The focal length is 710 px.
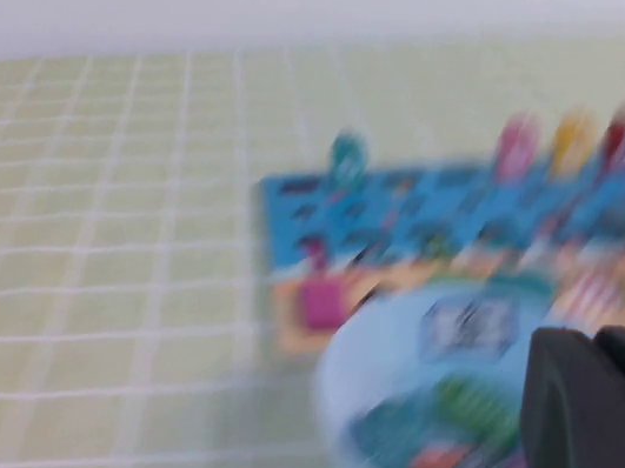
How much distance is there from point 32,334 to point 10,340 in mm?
10

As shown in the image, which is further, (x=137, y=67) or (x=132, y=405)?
(x=137, y=67)

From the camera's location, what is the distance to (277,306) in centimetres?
38.1

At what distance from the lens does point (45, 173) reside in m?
0.491

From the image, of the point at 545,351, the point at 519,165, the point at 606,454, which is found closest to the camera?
the point at 606,454

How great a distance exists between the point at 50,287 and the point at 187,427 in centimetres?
12.2

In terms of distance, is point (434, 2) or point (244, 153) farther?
point (434, 2)

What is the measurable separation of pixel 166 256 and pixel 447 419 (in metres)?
0.188

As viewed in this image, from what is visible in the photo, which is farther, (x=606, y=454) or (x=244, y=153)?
(x=244, y=153)

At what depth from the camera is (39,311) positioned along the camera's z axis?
1.186ft

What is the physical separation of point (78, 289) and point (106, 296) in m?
0.017

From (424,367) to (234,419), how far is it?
9.0 cm

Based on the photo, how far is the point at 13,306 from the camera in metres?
0.363

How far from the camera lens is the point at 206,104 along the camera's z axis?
61.6 centimetres

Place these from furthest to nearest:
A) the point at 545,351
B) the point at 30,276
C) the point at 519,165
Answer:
the point at 519,165
the point at 30,276
the point at 545,351

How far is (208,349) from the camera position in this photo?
0.352 m

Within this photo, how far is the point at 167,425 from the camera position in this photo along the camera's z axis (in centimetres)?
30.9

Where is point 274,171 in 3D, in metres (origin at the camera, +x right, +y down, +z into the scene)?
(-0.027, -0.046, 0.517)

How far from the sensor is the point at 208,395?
326 mm

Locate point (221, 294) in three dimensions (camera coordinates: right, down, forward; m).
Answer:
(-0.050, 0.033, 0.389)

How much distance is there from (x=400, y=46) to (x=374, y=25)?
50 mm

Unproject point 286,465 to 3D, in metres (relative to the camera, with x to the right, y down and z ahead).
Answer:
(-0.011, 0.096, 0.299)

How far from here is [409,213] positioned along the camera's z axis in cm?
47.0
